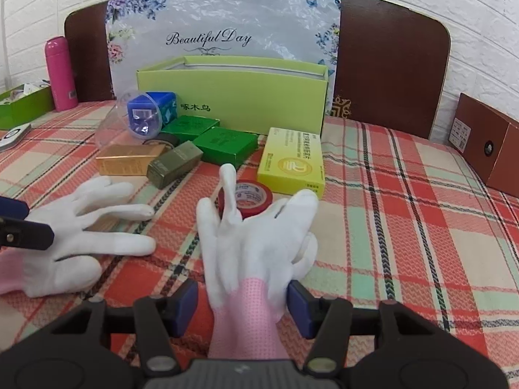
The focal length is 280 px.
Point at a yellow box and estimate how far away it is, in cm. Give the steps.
Pixel: (292, 165)
Edge pixels: (262, 158), (323, 166)
Size in pixels = √((323 − 262)² + (166 − 158)²) = 62 px
Real size ≈ 6.5 cm
Depth = focal length × real size / size in pixels = 280 × 6.5 / 62 = 29.4 cm
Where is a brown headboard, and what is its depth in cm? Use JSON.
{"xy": [393, 49], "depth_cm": 36.1}
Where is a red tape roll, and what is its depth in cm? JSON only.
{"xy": [253, 196], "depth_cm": 23.8}
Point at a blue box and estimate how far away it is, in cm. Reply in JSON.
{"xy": [141, 108], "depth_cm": 33.1}
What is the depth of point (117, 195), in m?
0.23
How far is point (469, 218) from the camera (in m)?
0.25
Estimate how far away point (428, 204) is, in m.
0.27
